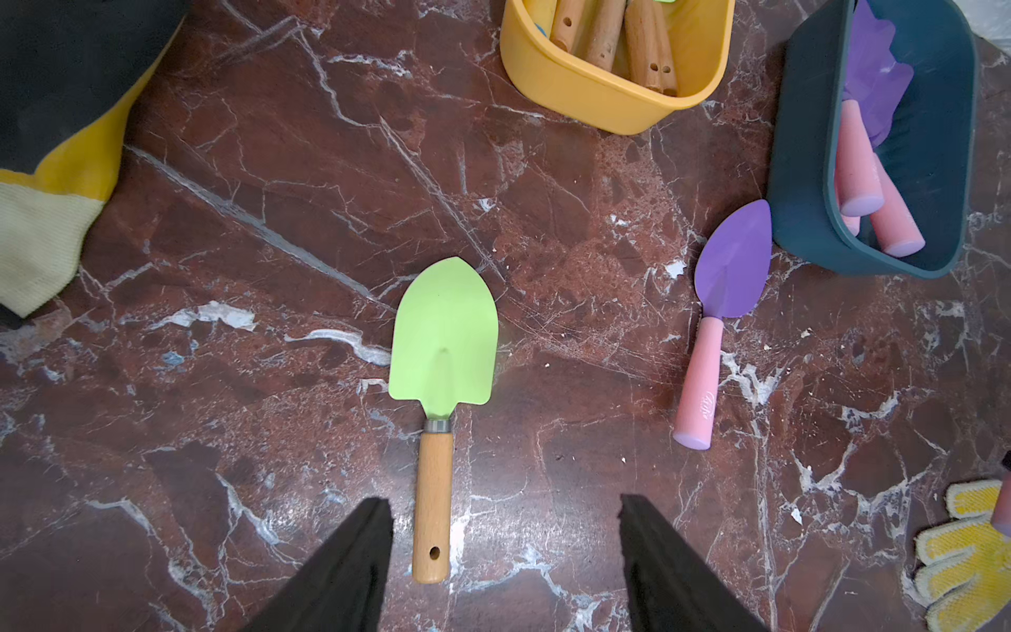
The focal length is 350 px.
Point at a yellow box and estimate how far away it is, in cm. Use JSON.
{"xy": [556, 80], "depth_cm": 24.0}
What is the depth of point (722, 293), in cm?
31.5
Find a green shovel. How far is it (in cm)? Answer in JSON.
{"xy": [447, 317], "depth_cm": 25.1}
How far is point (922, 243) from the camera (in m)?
0.303
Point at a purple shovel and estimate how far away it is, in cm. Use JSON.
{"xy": [732, 268], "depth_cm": 31.7}
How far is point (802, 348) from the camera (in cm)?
34.3
